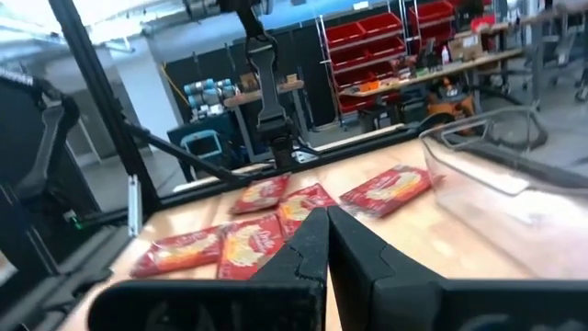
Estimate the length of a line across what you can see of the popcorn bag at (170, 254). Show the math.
Actual span ≈ 14.5 cm
Opposite edges: (137, 262), (220, 243)
Apparent span = √((220 − 137)² + (262 − 243)²) = 85 px
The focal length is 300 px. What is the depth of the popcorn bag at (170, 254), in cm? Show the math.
Depth = focal length × actual span ÷ apparent span = 300 × 14.5 ÷ 85 = 51.2 cm
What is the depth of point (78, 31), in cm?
62.3
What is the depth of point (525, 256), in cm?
31.3
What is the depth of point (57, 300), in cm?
47.4
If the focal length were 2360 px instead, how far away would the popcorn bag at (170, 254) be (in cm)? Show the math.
Depth = focal length × actual span ÷ apparent span = 2360 × 14.5 ÷ 85 = 402.6 cm
